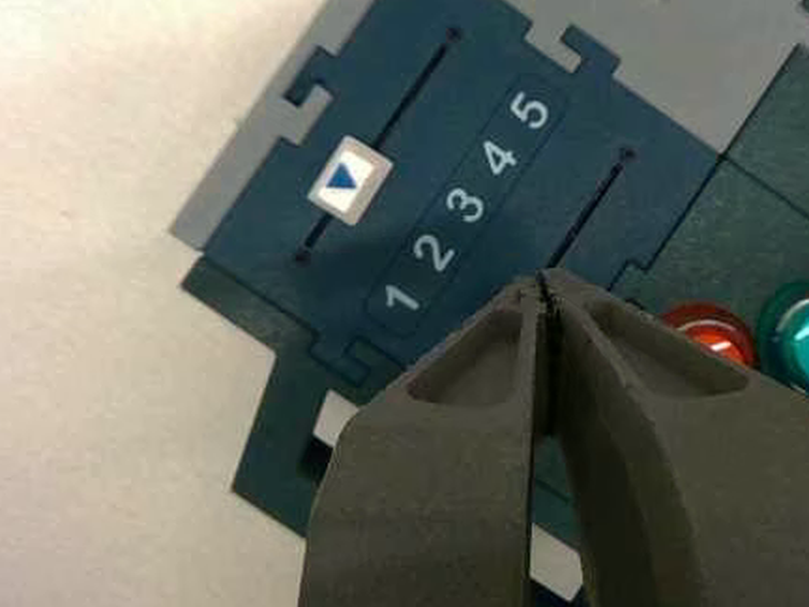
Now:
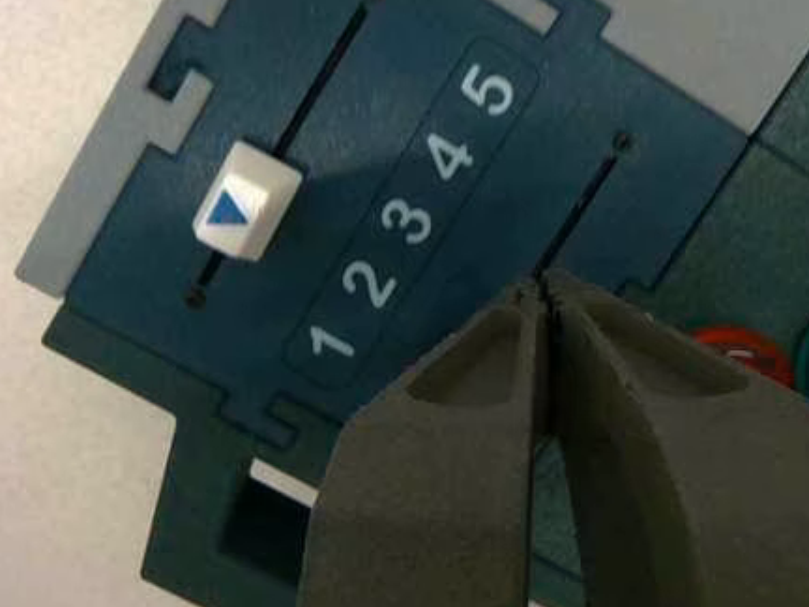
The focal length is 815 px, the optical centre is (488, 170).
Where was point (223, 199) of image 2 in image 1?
[340, 168]
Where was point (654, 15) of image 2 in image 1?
[651, 64]
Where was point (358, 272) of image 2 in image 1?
[426, 243]
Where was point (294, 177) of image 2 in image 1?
[387, 163]
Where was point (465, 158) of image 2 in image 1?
[510, 159]
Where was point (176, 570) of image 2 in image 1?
[259, 486]
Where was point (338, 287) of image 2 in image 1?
[410, 254]
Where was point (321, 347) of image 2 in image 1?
[393, 302]
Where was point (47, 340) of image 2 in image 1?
[185, 284]
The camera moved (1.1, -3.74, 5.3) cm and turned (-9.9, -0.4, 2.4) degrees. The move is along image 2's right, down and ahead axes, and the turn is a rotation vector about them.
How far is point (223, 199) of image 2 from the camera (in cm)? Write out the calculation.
In image 1: (340, 168)
Lens distortion: small
With the camera's turn undone = (340, 168) rotated by (9.9, 0.4, -2.4) degrees = (341, 32)
Disparity in y = 32 - 199 = -167 px
Pixels from centre = 32 - 170 = -138 px
Depth = (focal length * move down - pixels from centre * move ahead) / disparity = (815 * (-3.74) - (-138) * 5.3) / (-167) = (-3048.1 - (-731.4)) / (-167) = -2316.7 / (-167) = 13.9 cm
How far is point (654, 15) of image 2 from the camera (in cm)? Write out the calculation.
In image 1: (651, 64)
Lens distortion: small
With the camera's turn undone = (651, 64) rotated by (9.9, 0.4, -2.4) degrees = (656, -92)
Disparity in y = -92 - 15 = -107 px
Pixels from centre = -92 - 170 = -262 px
Depth = (focal length * move down - pixels from centre * move ahead) / disparity = (815 * (-3.74) - (-262) * 5.3) / (-107) = (-3048.1 - (-1388.6)) / (-107) = -1659.5 / (-107) = 15.5 cm
